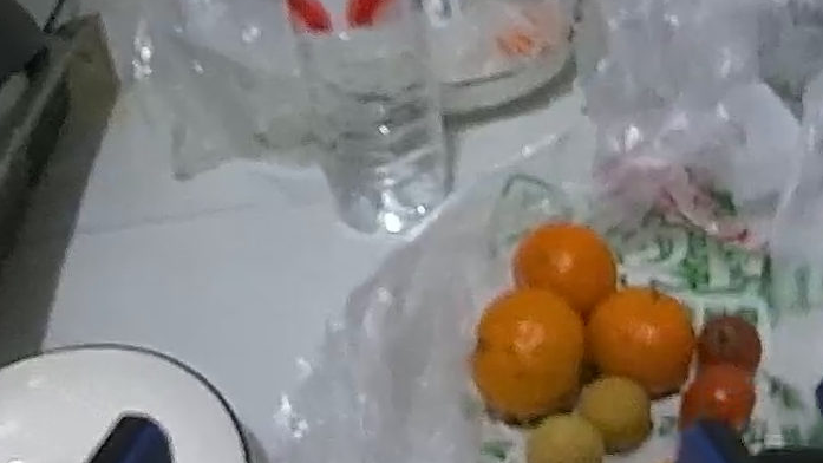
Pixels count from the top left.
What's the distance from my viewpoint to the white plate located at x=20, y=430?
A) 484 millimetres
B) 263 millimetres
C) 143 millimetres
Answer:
B
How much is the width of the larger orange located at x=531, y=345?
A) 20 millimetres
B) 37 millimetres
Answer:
B
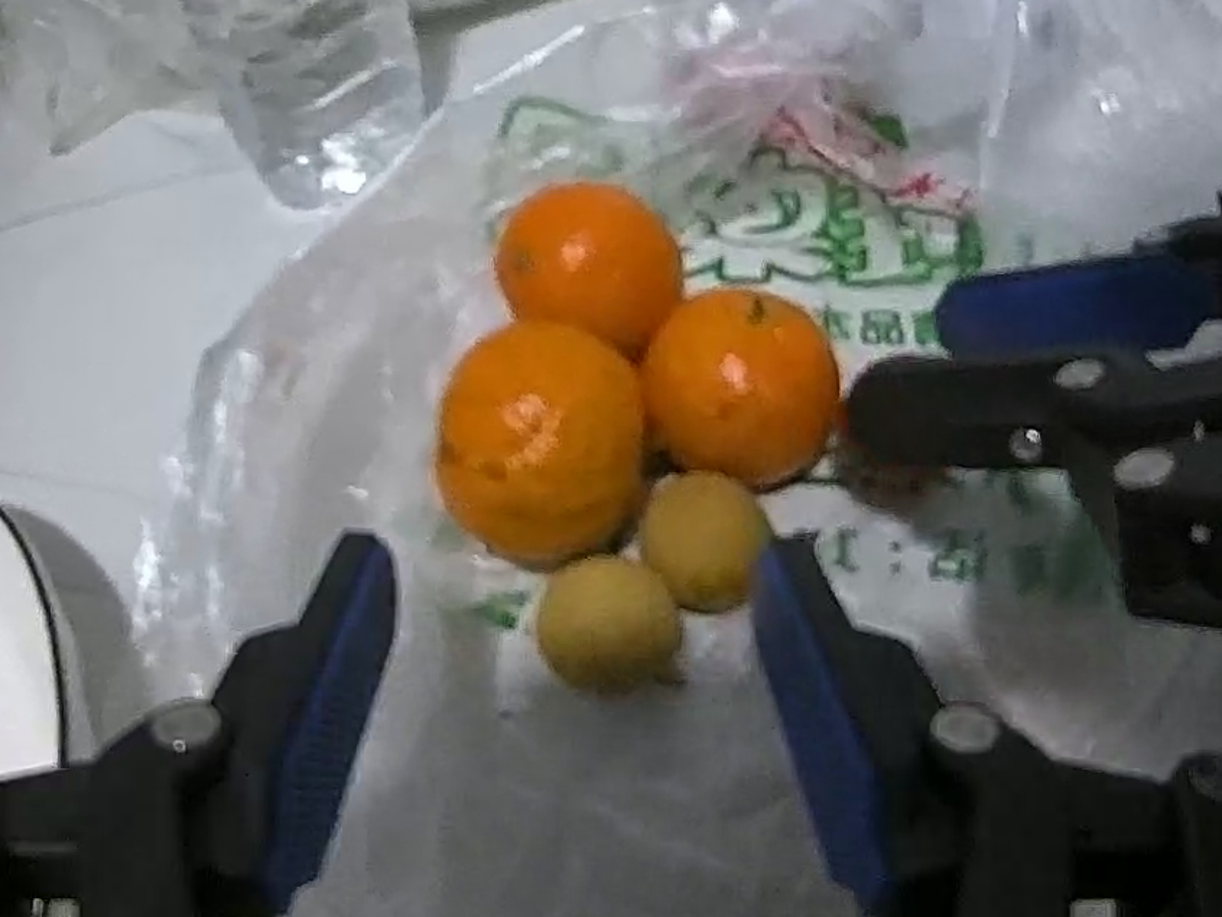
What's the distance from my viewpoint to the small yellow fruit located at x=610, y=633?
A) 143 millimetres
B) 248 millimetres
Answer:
A
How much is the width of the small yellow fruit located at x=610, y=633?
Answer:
24 millimetres.
